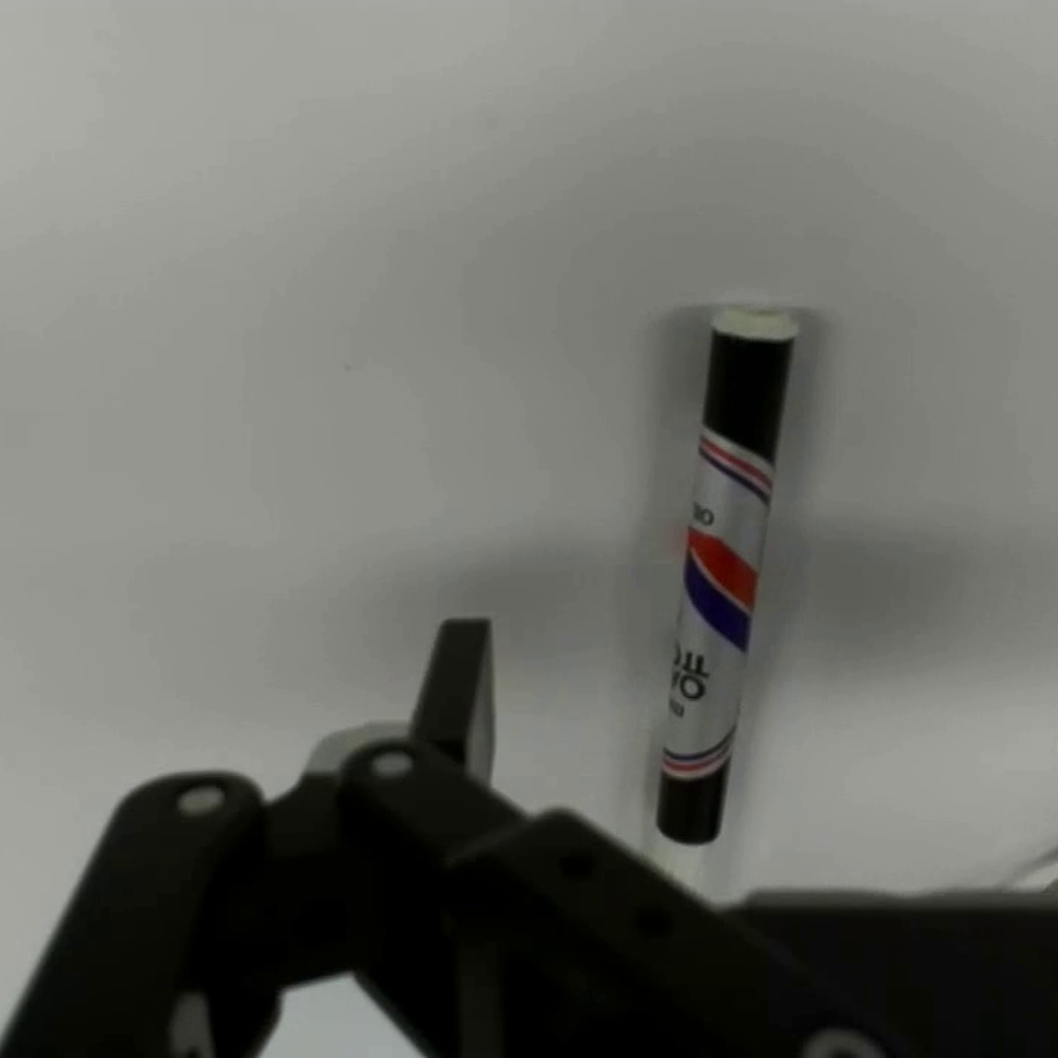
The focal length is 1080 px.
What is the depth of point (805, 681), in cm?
24.3
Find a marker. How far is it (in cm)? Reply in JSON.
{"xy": [753, 332], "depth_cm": 20.0}
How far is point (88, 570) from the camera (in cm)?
23.4
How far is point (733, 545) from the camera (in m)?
0.215
